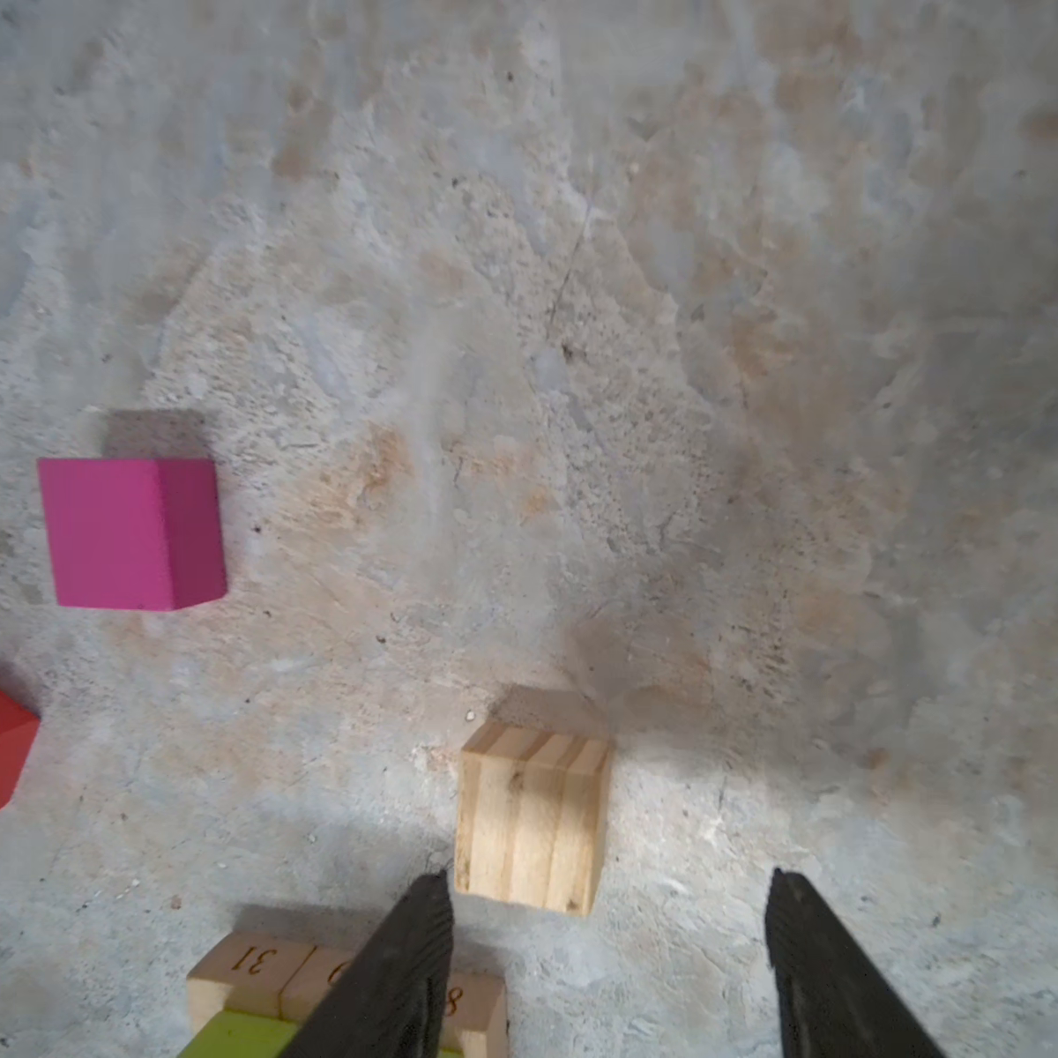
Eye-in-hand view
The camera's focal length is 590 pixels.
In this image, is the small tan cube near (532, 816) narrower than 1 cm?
No
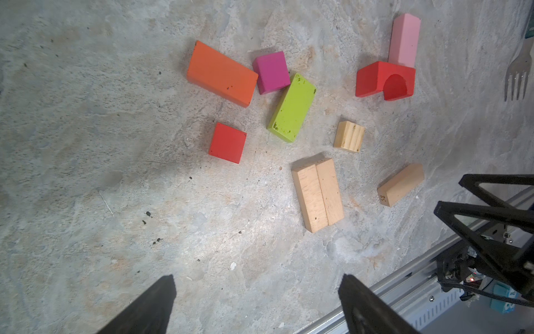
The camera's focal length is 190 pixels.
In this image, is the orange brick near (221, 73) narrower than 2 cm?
No
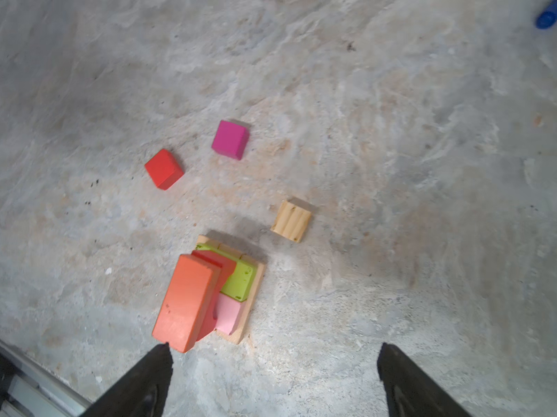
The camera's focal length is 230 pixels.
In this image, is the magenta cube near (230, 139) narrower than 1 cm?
No
